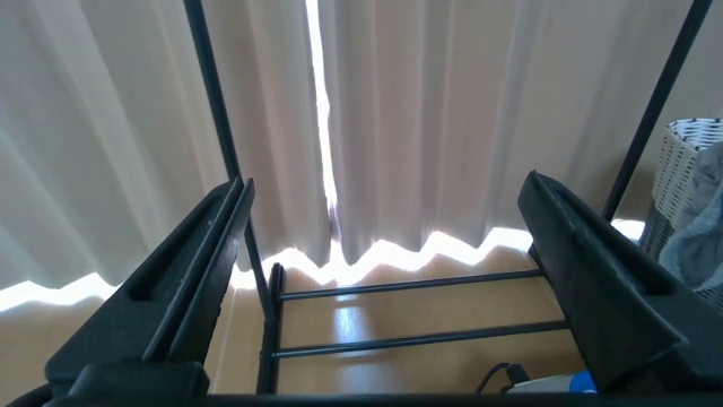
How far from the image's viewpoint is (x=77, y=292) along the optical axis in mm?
1040

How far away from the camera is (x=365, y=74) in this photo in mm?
754

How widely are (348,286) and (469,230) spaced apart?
1.204ft

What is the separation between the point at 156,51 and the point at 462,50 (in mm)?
593

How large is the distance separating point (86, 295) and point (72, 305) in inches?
1.52

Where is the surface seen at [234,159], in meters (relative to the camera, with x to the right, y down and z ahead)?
(-0.203, -0.068, 0.624)

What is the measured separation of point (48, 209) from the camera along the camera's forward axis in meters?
0.88

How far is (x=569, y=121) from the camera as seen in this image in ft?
2.79

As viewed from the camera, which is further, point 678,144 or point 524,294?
point 524,294

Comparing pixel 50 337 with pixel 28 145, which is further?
pixel 50 337

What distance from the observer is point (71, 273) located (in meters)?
1.02

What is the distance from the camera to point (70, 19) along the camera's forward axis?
2.063 ft

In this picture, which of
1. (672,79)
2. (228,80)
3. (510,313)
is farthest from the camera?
(510,313)

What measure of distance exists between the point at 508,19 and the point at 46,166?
3.305ft

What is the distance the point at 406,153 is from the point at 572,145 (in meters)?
0.41

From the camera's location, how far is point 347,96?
75.8cm

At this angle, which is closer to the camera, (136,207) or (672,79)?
(672,79)

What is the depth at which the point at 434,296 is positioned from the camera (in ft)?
3.17

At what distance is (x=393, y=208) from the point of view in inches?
38.05

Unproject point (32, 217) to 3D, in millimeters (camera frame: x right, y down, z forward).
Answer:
(-784, 45, 892)

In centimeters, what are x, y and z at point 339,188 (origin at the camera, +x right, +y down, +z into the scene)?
(-3.6, -2.9, 88.0)

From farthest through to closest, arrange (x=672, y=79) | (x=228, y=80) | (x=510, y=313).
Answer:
(x=510, y=313)
(x=228, y=80)
(x=672, y=79)

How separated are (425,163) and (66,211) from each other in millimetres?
863
